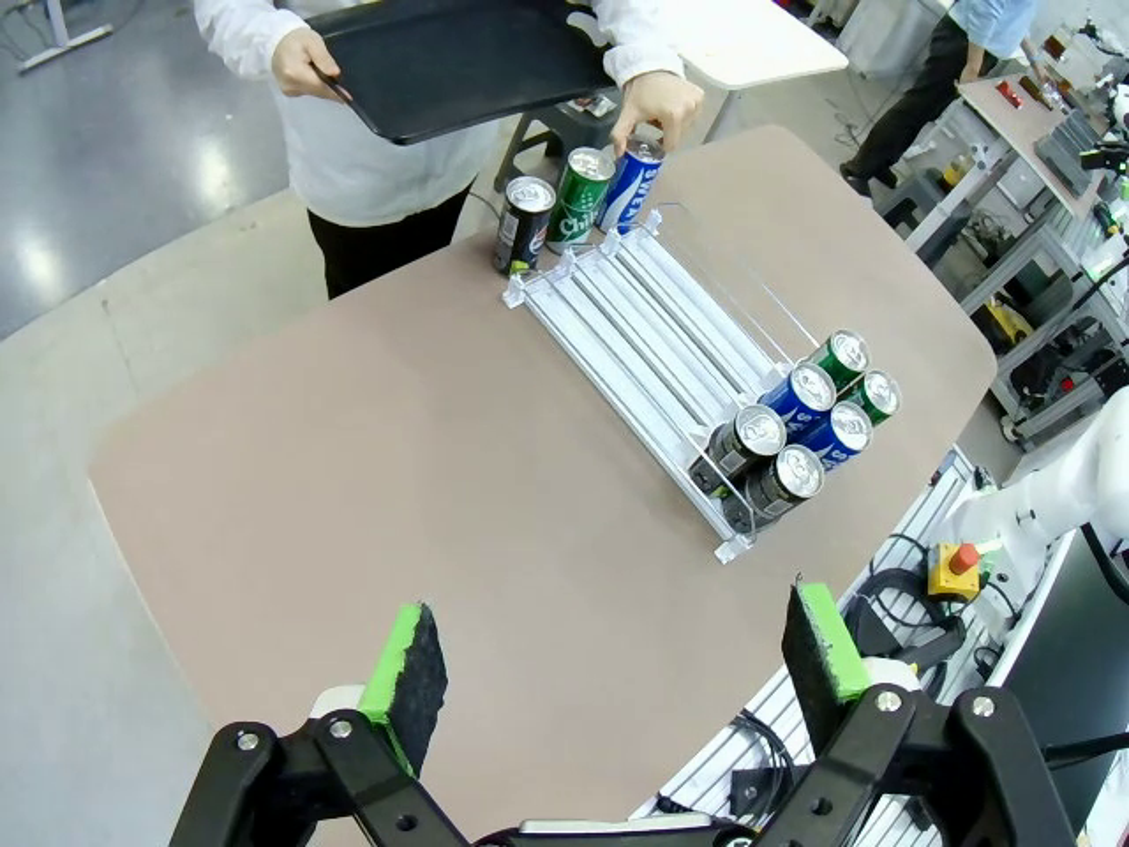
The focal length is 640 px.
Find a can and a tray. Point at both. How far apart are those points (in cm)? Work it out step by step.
Can: pixel (531, 198), depth ≈ 63.4 cm
Tray: pixel (433, 69), depth ≈ 63.5 cm
Difference in the image plane ≈ 20.3 cm
Depth difference = 63.5 - 63.4 = 0.1 cm
Total distance = sqrt(difference in the image plane^2 + depth difference^2) = sqrt(20.3^2 + 0.1^2) = 20.3 cm
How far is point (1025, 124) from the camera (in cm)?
162.5
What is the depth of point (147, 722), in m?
1.103
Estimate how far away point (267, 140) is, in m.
1.876
